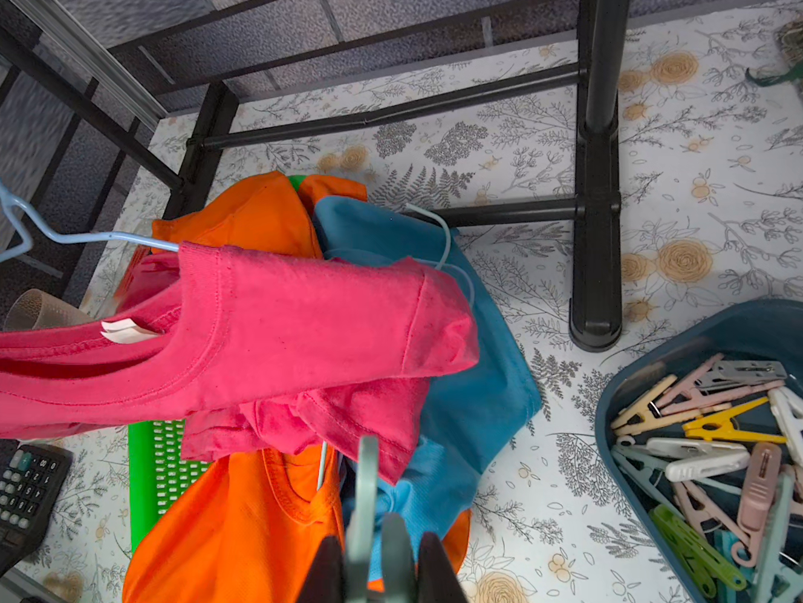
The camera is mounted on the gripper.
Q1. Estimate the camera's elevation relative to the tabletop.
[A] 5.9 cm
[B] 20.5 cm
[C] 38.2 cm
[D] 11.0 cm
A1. C

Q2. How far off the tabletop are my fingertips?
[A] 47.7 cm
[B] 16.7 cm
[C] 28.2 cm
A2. C

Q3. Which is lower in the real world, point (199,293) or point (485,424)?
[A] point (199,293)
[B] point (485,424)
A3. B

